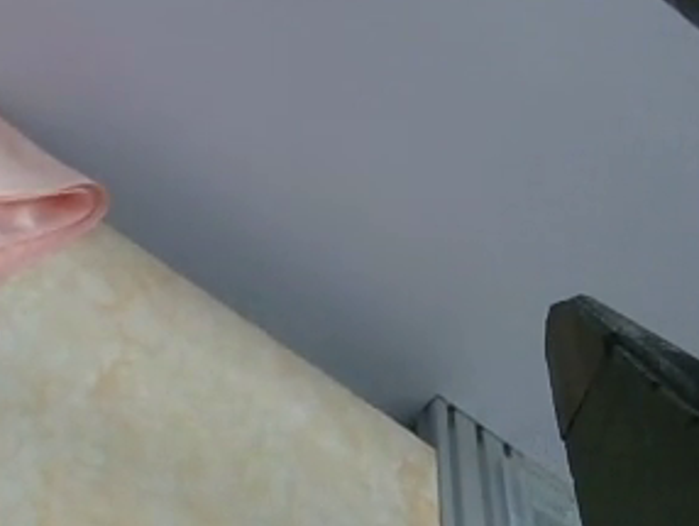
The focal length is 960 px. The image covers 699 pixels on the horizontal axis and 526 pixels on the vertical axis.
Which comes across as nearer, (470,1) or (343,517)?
(343,517)

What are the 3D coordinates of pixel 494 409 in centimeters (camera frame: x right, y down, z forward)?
(11.8, 12.0, 81.4)

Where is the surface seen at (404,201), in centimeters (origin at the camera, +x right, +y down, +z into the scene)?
(4.1, -4.7, 73.3)

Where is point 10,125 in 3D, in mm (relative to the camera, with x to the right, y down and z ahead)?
(-262, -105, 713)

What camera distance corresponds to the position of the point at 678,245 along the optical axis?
740 mm

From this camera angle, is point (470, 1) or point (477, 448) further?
point (477, 448)

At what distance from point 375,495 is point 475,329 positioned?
18.3 centimetres

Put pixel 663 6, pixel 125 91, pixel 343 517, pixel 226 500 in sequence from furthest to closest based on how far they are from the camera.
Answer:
pixel 125 91 → pixel 663 6 → pixel 343 517 → pixel 226 500

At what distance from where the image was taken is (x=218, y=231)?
0.748 meters

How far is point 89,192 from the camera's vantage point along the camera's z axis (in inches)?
25.67

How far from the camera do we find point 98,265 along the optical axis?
634 millimetres

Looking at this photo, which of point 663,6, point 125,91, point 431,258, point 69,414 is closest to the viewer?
point 69,414

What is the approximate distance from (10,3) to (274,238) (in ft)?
0.875

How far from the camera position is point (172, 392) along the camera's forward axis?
589 millimetres

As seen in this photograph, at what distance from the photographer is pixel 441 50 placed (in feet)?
2.225

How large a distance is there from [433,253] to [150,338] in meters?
0.244

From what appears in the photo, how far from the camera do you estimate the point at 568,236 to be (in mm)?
740

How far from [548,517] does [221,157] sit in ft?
1.247

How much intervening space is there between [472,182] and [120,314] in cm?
28.0

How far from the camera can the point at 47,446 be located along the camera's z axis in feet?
1.612

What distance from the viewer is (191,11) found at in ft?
2.205

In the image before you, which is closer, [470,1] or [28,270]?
[28,270]

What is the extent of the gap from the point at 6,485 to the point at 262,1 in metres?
0.376
